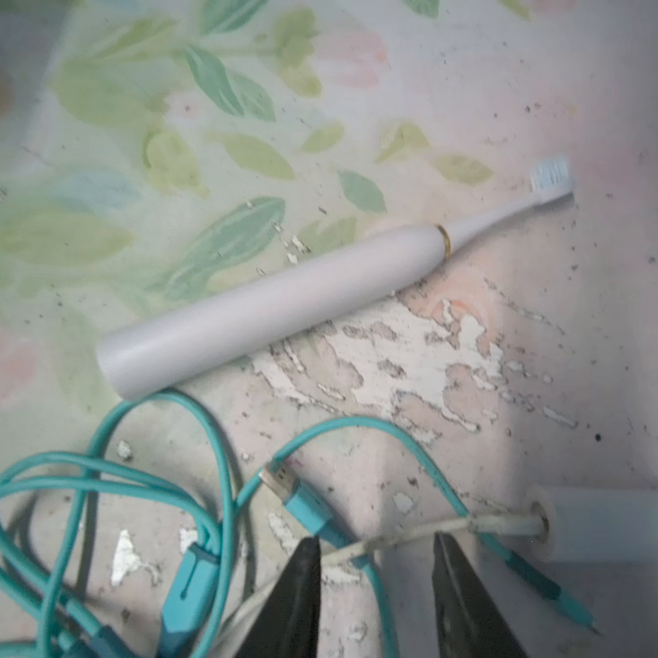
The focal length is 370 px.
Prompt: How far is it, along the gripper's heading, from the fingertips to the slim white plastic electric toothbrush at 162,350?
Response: 5.6cm forward.

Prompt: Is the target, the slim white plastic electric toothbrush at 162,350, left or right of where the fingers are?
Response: That's left.

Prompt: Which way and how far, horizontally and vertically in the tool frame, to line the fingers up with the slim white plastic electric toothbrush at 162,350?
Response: Shift 7.6cm left and 2.5cm up.

